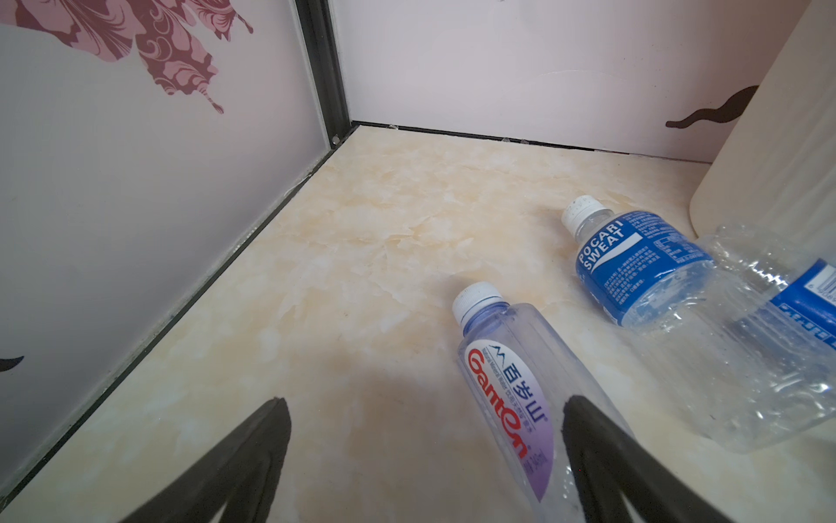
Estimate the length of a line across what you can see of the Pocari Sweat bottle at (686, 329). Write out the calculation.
Physical size ≈ 8.0 cm
Opposite edges: (653, 372), (731, 272)
Size in the image = sqrt((731 - 653)^2 + (372 - 272)^2) = 127 px
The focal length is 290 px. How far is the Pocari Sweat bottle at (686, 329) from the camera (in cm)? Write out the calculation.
Distance = focal length * physical size / size in the image = 290 * 8.0 / 127 = 18.3 cm
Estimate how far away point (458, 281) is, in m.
0.236
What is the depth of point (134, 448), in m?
0.162
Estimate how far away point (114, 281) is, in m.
0.231
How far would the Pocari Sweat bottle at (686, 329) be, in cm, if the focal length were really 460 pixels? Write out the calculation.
Distance = focal length * physical size / size in the image = 460 * 8.0 / 127 = 29.0 cm
